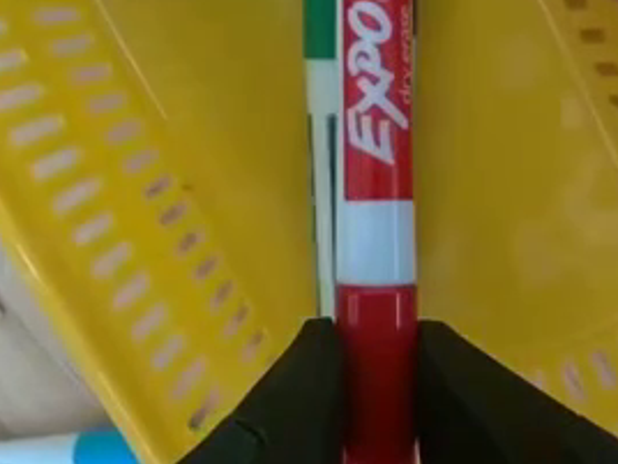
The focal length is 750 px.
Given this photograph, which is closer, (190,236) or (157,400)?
(157,400)

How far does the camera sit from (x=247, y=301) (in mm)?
181

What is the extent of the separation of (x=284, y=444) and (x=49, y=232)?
0.08 m

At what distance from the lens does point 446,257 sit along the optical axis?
17.3 centimetres

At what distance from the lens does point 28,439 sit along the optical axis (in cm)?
20.4

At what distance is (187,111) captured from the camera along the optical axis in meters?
0.17

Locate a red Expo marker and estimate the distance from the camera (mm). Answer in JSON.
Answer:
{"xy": [370, 75], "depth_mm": 95}

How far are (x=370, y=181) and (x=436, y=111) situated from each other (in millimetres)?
74

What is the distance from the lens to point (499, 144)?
163 mm

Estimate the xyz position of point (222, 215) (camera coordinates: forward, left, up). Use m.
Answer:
(0.178, 0.021, 0.004)

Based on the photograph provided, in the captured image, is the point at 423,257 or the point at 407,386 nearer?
the point at 407,386

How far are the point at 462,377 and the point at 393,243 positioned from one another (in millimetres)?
19

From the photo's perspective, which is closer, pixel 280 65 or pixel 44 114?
pixel 44 114

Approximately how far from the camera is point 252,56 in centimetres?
16.6

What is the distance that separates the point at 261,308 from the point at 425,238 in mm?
43

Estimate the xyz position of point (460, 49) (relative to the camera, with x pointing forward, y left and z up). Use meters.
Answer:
(0.158, -0.032, 0.039)

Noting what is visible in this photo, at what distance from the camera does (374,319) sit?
9.4cm

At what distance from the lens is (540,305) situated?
0.17 m

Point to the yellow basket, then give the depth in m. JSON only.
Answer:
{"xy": [26, 100], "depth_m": 0.140}
